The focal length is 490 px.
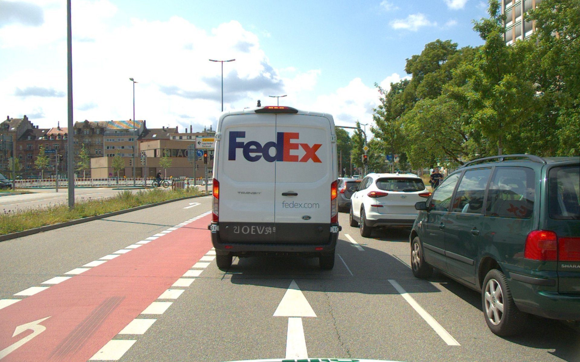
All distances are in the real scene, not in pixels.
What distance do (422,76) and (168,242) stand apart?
210 feet

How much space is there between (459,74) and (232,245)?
25.5ft

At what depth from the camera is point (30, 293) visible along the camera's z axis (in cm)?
624

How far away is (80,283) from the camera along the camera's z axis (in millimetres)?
6904

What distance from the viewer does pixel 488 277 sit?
5.28 metres

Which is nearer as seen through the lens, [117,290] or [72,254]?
[117,290]

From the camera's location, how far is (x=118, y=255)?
30.6 ft

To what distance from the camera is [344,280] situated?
7.36 meters

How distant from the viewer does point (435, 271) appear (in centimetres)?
746

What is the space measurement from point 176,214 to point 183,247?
868 cm

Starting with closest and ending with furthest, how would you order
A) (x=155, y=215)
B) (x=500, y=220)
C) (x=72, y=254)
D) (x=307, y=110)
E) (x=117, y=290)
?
(x=500, y=220)
(x=117, y=290)
(x=307, y=110)
(x=72, y=254)
(x=155, y=215)

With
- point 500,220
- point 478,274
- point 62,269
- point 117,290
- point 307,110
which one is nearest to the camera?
point 500,220

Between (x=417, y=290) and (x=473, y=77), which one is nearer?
(x=417, y=290)

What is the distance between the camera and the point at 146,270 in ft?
26.1

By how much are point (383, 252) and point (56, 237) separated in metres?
7.92

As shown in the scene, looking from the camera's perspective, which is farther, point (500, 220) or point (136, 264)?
point (136, 264)

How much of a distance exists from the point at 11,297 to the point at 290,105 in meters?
4.39

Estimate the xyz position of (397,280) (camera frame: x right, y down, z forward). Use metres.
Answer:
(1.56, 1.48, 7.38)

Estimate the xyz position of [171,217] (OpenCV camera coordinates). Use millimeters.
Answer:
(-4477, 1369, 17747)

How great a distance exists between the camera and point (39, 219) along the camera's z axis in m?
13.2

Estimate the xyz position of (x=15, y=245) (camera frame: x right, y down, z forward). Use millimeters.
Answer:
(-6034, 1388, 10538)

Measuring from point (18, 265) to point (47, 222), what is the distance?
6.01 meters

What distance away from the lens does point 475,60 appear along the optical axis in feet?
41.3
